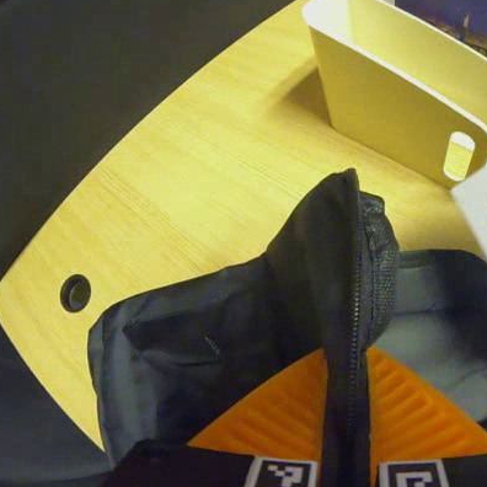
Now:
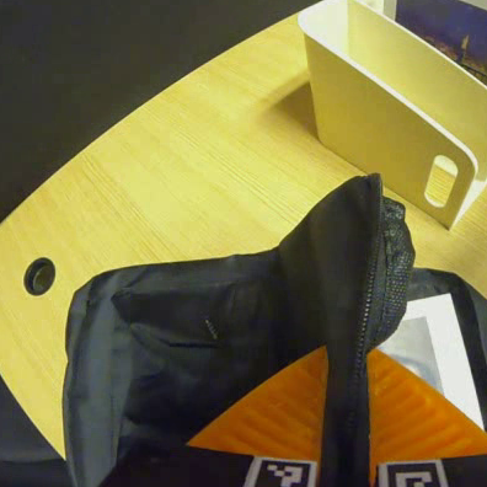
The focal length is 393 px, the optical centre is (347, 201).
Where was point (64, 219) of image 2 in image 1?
[91, 233]
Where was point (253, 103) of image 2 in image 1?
[262, 98]
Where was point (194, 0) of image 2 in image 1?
[189, 3]
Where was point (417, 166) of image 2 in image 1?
[433, 144]
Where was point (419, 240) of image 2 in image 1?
[441, 217]
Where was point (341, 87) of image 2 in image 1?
[350, 74]
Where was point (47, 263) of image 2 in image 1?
[80, 279]
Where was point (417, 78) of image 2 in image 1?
[422, 59]
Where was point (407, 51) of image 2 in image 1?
[411, 33]
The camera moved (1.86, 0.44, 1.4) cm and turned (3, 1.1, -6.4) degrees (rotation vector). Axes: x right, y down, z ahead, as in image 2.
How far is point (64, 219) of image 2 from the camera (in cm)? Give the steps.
Match in image 1: (91, 233)
Lens distortion: too large to triangulate
Estimated depth ≈ 44.1 cm
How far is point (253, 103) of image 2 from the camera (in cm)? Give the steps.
Match in image 1: (262, 98)
Lens distortion: too large to triangulate
Estimated depth ≈ 55.0 cm
